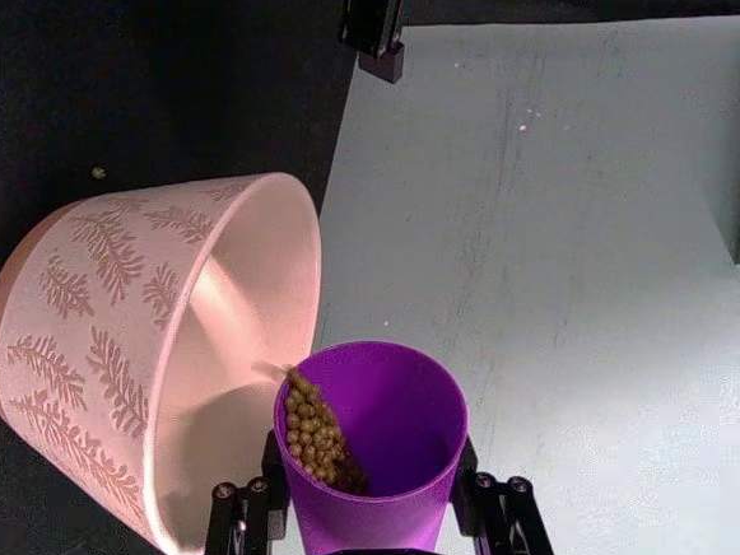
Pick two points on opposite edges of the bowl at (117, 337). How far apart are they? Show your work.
Physical size ≈ 11.2 cm
Opposite edges: (60, 470), (272, 174)
Size in the image = √((272 − 60)² + (470 − 174)²) = 364 px
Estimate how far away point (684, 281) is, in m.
0.660
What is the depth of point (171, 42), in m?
0.220
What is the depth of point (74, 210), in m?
0.169
